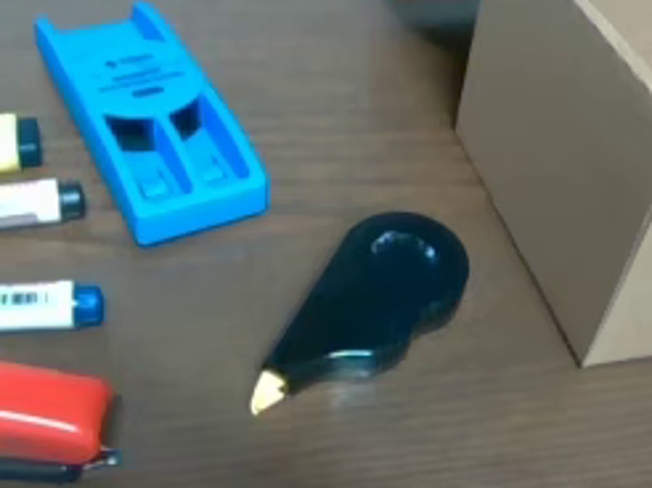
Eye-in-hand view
Tell me the distance from the viewpoint to the blue-capped marker at [62, 303].
0.280 m
Judging by the image, how wide do you think the blue case is?
0.055 m
